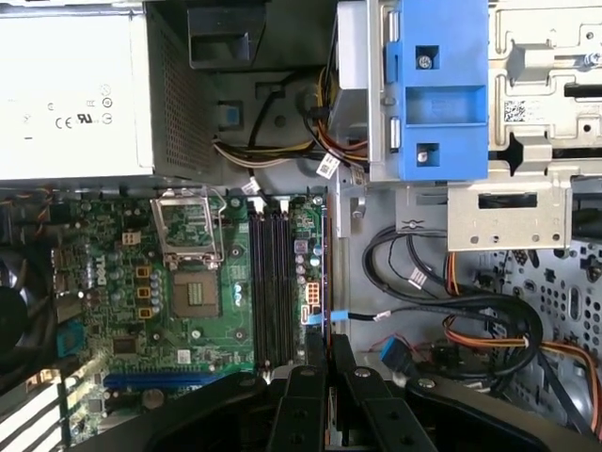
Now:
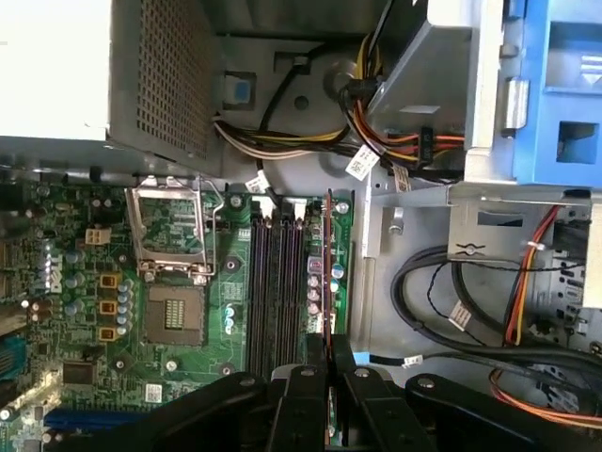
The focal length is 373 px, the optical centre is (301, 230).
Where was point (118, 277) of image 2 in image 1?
[149, 268]
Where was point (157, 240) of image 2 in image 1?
[177, 237]
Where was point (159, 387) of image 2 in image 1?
[187, 351]
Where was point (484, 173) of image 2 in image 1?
[382, 176]
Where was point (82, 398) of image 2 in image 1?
[129, 365]
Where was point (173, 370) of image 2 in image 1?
[197, 337]
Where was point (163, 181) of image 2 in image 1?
[178, 191]
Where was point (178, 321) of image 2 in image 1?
[198, 299]
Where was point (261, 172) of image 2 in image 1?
[252, 178]
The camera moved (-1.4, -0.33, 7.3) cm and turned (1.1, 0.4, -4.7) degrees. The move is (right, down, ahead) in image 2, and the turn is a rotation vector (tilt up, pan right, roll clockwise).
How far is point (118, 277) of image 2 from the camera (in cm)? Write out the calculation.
Match in image 1: (149, 268)
Lens distortion: small
Without the rotation = (149, 268) rotated by (-1.1, -0.4, 4.7) degrees = (143, 263)
Shift in x = 143 − 118 = 25 px
Pixels from centre = 143 − 301 = -158 px
Depth = (focal length × move right − pixels from centre × move ahead) ÷ shift = (373 × (-1.4) − (-158) × 7.3) ÷ 25 = (-522.2 − (-1153.4)) ÷ 25 = 631.2 ÷ 25 = 25.2 cm
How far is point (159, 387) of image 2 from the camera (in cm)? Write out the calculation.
Match in image 1: (187, 351)
Lens distortion: small
Without the rotation = (187, 351) rotated by (-1.1, -0.4, 4.7) degrees = (174, 349)
Shift in y = 349 − 387 = -38 px
Pixels from centre = 349 − 230 = 119 px
Depth = (focal length × move down − pixels from centre × move ahead) ÷ shift = (373 × (-0.33) − 119 × 7.3) ÷ (-38) = (-123.09 − 868.7) ÷ (-38) = -991.79 ÷ (-38) = 26.1 cm
